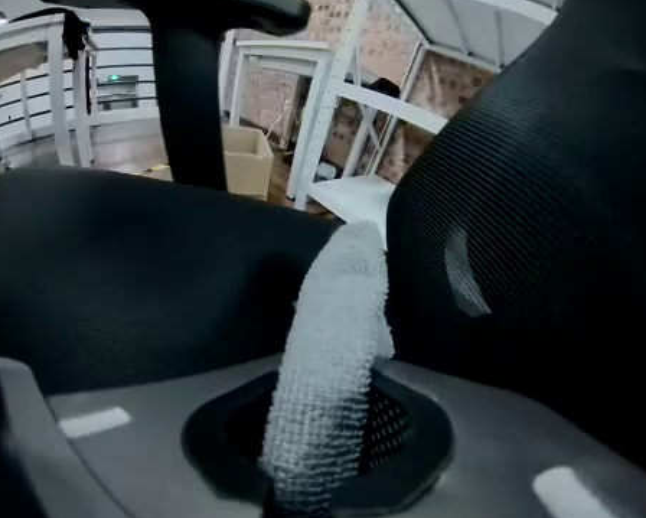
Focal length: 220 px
> What's the distance to point (354, 189) from the camera position? Tell me briefly.
Roughly 104.1 cm.
> the camera and point (146, 269) less than 9 cm apart? Reply YES or NO.
NO
> what depth is point (467, 244) at
Tell me briefly.
The camera is 14.4 cm from point (467, 244).
> camera to point (475, 235) distance pls
Tell me briefly.
Looks like 13.9 cm.
> Taking 7.5 cm as the threshold, is point (450, 181) beyond it from the camera? Reply YES or NO.
YES
> How far away from the viewer does point (466, 235) sit? Tell me briefly.
It's about 14.5 cm away.
> Depth estimate for point (420, 231), please. Tell me briefly.
Close to 18.3 cm.
> How much distance lies between point (467, 244) and point (354, 189), point to point? Tell me briefly.
Somewhere around 95.8 cm.
